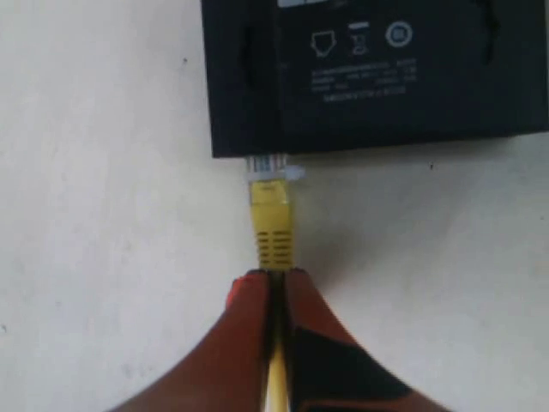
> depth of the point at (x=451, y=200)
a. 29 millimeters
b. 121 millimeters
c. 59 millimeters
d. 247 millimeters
b. 121 millimeters
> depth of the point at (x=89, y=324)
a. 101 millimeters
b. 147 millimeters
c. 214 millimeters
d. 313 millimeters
b. 147 millimeters
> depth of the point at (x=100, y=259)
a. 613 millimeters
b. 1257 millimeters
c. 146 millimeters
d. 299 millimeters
c. 146 millimeters
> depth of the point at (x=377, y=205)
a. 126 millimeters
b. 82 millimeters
a. 126 millimeters
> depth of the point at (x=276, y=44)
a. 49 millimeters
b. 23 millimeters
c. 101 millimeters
c. 101 millimeters
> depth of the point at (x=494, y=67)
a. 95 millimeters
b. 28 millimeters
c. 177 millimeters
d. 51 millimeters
a. 95 millimeters
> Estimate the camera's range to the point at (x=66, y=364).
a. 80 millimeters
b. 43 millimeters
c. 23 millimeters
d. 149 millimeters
d. 149 millimeters
